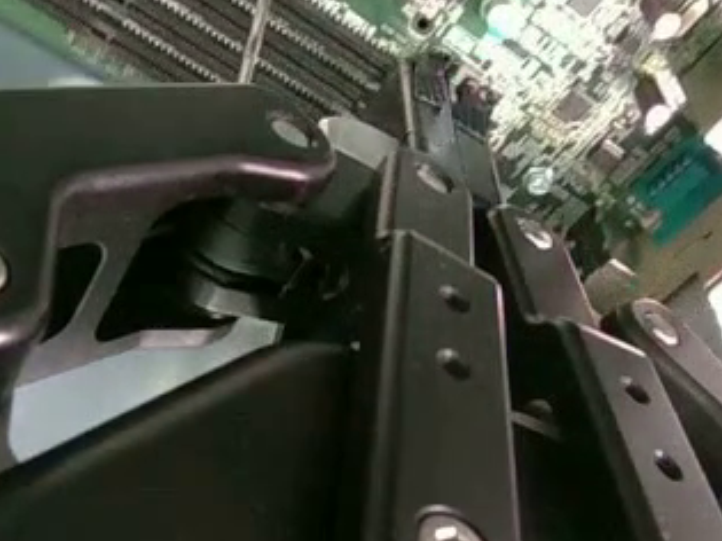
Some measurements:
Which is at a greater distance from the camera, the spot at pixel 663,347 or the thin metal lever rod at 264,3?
The thin metal lever rod at 264,3.
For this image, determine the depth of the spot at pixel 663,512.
88 millimeters.
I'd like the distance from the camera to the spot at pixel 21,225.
85 millimeters.
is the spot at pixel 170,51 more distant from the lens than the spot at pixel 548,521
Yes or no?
Yes.
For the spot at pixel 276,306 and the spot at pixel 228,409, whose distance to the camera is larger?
The spot at pixel 276,306.
